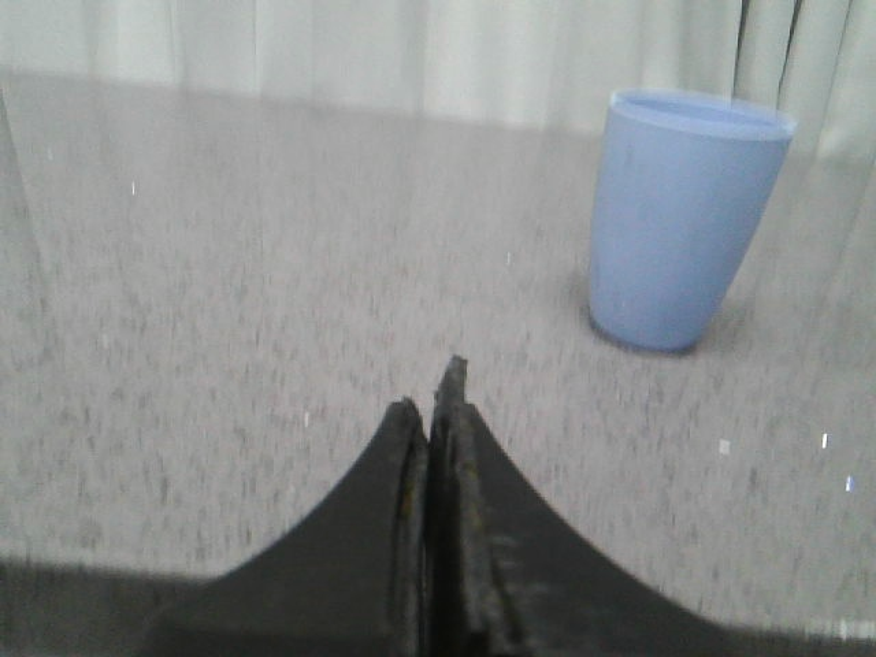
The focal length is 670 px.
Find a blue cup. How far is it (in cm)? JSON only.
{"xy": [691, 160], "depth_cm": 26.9}
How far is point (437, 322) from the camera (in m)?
0.328
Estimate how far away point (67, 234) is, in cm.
37.7
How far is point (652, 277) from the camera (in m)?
0.300
